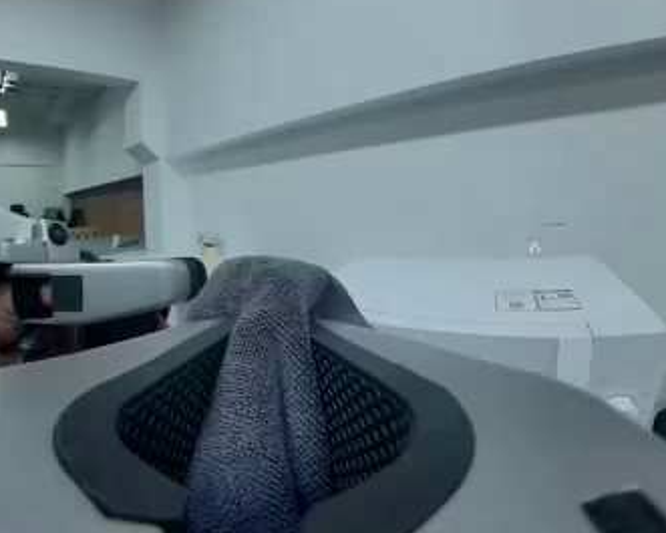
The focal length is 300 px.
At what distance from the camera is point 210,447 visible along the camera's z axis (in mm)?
83

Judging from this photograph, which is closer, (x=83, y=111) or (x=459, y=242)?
(x=459, y=242)

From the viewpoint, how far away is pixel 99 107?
3.04 metres

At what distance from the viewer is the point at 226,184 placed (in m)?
1.88

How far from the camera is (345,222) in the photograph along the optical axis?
1.42 meters

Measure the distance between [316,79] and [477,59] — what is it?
663 mm

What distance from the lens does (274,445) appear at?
0.09 m

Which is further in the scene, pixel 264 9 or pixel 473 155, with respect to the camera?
pixel 264 9

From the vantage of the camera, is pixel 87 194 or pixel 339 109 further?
pixel 87 194

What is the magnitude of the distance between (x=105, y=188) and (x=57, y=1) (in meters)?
3.06

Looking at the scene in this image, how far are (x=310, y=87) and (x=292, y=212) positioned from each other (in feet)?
2.17

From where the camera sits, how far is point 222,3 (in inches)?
52.36

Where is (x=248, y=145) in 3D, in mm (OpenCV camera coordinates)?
(-503, -717, 1681)

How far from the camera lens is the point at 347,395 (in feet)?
0.30

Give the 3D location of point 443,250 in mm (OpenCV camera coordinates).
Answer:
(428, -50, 1197)

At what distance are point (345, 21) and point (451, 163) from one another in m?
0.73

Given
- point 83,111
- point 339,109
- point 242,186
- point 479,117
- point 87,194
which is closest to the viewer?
point 479,117

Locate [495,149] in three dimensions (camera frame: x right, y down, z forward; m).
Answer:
(0.593, -0.375, 0.993)

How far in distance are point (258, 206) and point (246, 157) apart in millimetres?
318

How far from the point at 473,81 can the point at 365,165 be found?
0.56 meters

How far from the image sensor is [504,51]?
2.460 ft

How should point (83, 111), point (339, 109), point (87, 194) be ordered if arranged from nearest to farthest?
point (339, 109) < point (83, 111) < point (87, 194)

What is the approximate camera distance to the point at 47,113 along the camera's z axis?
127.47 inches
